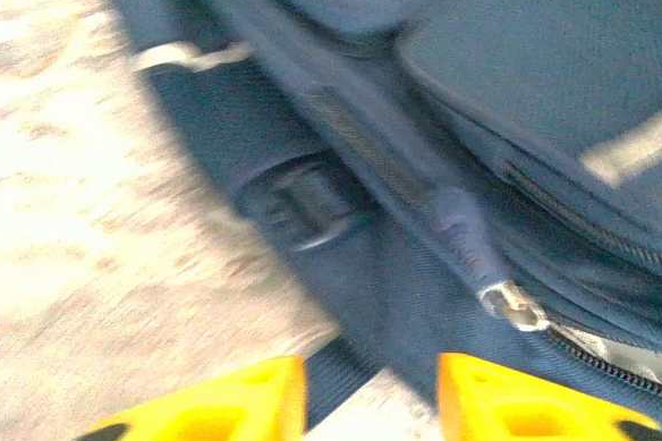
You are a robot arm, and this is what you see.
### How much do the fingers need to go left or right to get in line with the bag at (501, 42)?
7 centimetres right.

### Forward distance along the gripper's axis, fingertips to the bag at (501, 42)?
17 centimetres.

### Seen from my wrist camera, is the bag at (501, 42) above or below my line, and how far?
5 centimetres up.

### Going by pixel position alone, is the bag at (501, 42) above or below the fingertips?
Above.

